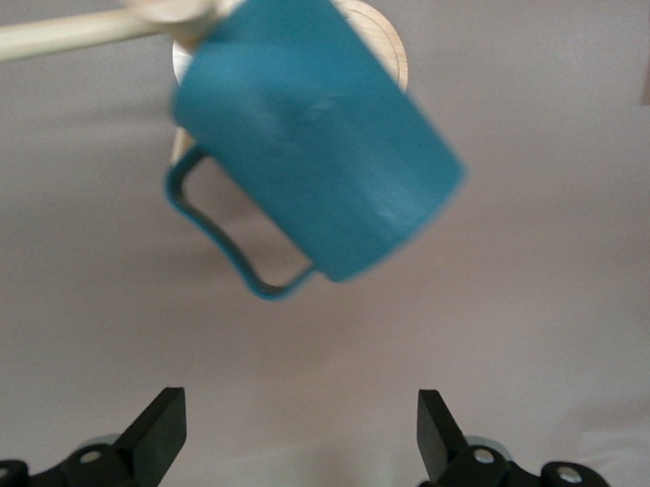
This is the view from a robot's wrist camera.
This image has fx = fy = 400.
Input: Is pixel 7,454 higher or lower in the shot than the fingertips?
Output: Lower.
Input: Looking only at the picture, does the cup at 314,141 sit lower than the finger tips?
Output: No.
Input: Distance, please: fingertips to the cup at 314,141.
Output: 0.103 m.
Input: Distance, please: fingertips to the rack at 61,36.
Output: 0.153 m.
